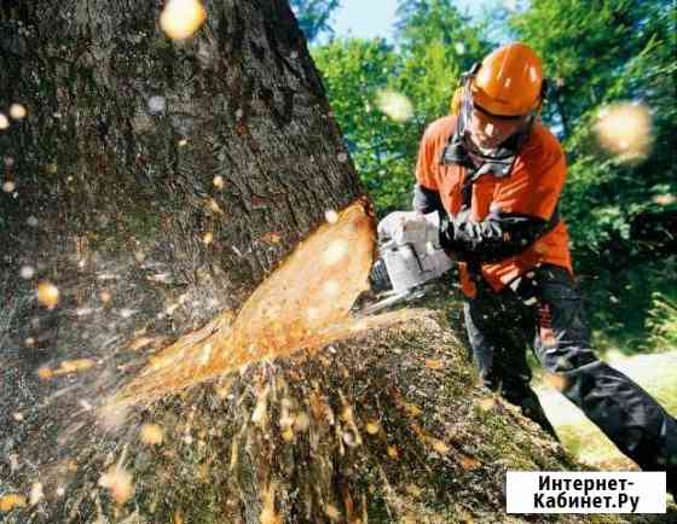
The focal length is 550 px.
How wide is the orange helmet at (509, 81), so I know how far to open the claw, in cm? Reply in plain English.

Measured across, the orange helmet at (509, 81) comes to 23 centimeters.

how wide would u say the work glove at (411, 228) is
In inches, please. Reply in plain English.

To fit around the work glove at (411, 228), the fingers should spread 4 inches.

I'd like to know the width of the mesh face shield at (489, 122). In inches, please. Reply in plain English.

The real-world width of the mesh face shield at (489, 122) is close to 10 inches.

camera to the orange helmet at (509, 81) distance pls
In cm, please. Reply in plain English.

From where the picture was taken, the orange helmet at (509, 81) is about 165 centimeters away.

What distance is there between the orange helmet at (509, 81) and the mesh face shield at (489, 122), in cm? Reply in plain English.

As the crow flies, the orange helmet at (509, 81) to the mesh face shield at (489, 122) is 13 centimeters.

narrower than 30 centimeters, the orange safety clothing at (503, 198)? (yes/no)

no

